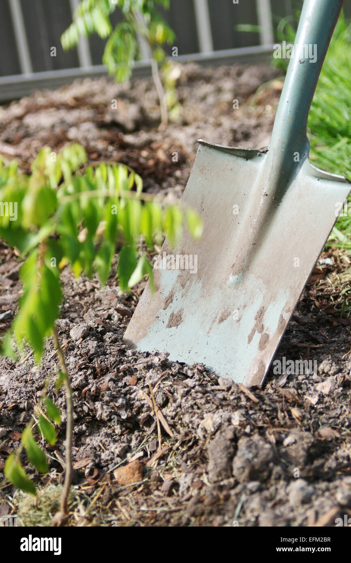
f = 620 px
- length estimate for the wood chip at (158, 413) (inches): 2.5
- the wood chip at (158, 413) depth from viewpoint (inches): 27.4
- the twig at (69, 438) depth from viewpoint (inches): 23.5
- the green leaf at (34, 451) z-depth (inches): 22.3
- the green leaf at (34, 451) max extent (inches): 1.7
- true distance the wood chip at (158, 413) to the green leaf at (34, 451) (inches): 6.7
